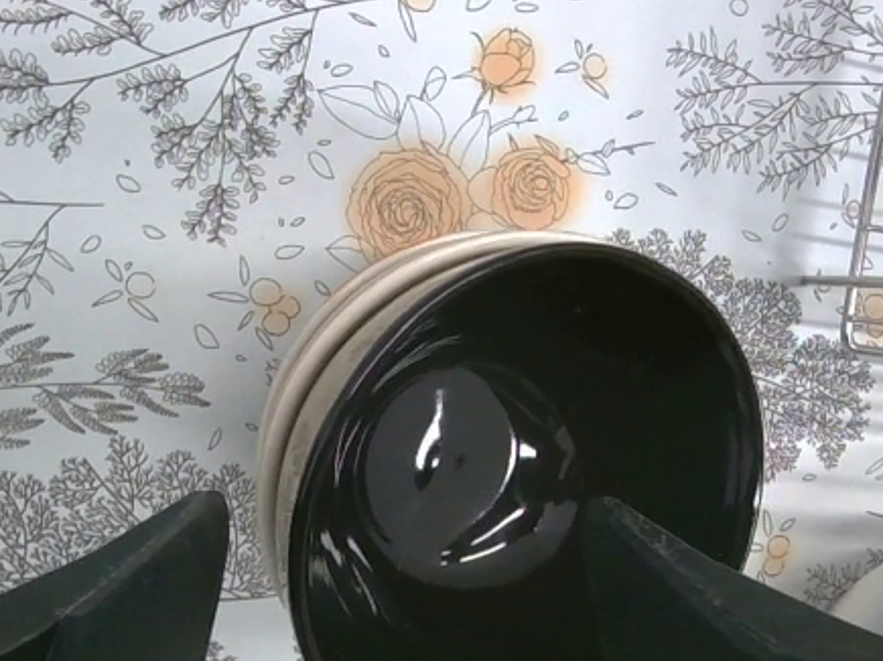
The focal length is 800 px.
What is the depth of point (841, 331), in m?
0.290
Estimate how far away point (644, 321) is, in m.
0.173
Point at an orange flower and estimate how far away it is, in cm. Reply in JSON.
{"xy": [411, 201], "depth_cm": 24.9}
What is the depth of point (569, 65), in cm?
25.2
